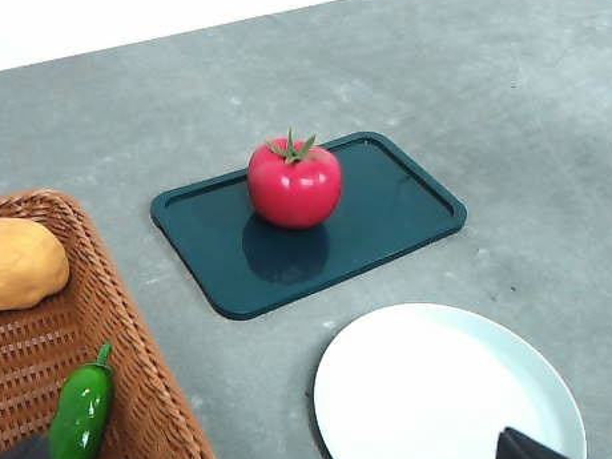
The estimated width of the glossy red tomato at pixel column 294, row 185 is 8.0 cm.
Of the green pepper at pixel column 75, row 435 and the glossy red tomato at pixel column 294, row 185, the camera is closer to the green pepper.
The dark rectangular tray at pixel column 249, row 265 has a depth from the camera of 51.4 cm.
